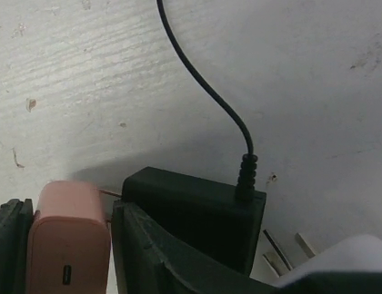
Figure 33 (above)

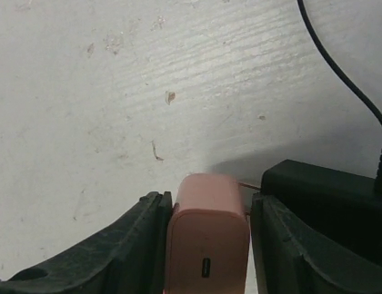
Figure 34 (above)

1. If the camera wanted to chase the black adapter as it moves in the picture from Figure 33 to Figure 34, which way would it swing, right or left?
Right
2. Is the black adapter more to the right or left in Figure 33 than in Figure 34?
Left
